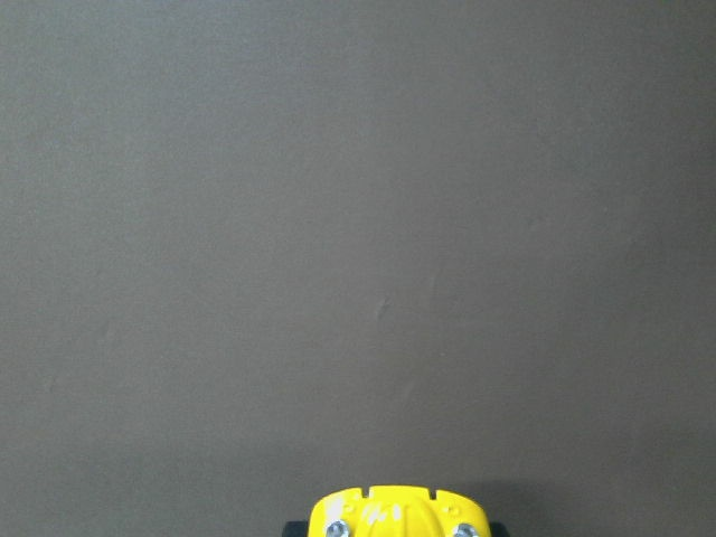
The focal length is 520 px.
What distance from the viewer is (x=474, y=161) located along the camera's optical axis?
0.187 metres

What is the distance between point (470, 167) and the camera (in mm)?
187

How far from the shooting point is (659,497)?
7.14 inches

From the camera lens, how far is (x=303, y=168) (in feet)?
0.621

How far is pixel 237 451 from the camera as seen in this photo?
0.613 feet

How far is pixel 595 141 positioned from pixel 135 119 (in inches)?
6.59

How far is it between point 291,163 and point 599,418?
0.142 meters

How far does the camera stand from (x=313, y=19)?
191 millimetres

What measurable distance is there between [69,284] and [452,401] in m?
0.145

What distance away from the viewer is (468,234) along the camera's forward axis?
187mm

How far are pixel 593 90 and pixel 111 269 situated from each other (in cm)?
18.6

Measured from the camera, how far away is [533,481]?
0.600 ft

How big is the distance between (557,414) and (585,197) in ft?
0.255

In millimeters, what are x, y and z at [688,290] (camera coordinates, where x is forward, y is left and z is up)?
(183, -117, -7)

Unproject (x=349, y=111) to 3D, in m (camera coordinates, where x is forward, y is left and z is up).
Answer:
(0.189, 0.003, 0.058)

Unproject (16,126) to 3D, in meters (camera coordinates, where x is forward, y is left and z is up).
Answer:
(0.193, 0.128, 0.054)

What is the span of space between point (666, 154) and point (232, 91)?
0.519ft

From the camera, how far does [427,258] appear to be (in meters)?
0.187
